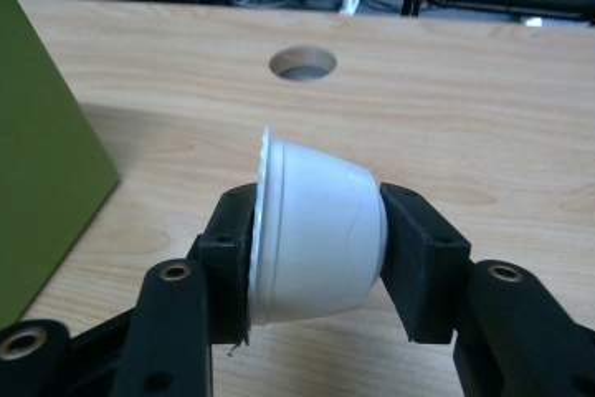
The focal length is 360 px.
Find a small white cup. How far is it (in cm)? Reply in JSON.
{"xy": [319, 220], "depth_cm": 8.0}
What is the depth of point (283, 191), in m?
0.080
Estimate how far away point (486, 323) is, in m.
0.060
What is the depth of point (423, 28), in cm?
28.7
